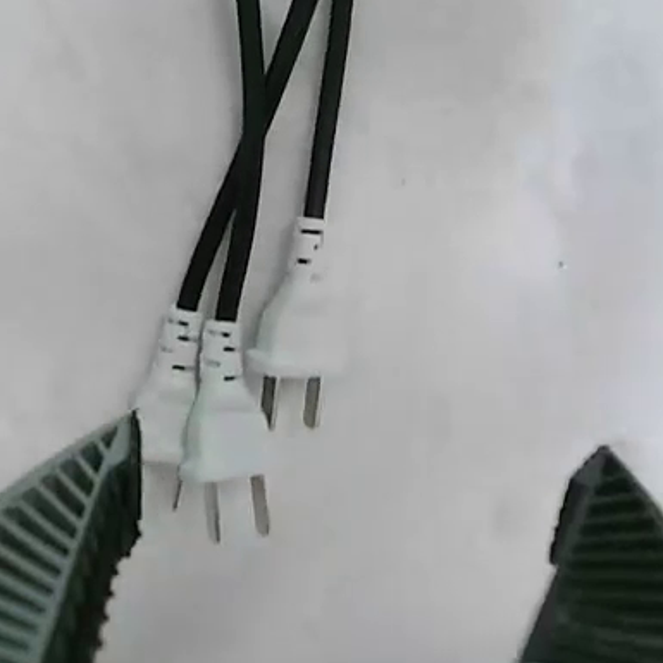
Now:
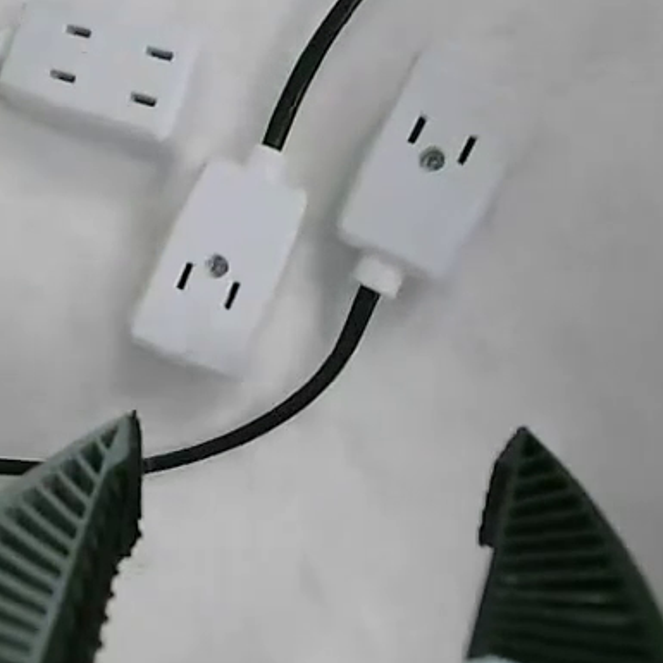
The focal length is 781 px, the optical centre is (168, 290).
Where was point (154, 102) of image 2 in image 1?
out of view
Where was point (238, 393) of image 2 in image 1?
out of view
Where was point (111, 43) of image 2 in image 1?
out of view
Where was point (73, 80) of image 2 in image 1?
out of view
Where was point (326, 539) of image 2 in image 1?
out of view
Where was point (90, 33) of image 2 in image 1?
out of view
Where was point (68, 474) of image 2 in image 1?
on the gripper
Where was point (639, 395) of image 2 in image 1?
hidden
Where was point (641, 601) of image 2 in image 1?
on the gripper
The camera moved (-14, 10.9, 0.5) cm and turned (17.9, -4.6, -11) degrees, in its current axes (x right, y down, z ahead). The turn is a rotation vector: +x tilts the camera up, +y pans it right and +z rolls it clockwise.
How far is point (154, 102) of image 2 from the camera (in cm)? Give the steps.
Match in image 1: out of view, so can't triangulate
Depth: about 17.0 cm
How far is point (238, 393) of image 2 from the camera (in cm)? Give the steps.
Match in image 1: out of view, so can't triangulate
Depth: about 18.0 cm
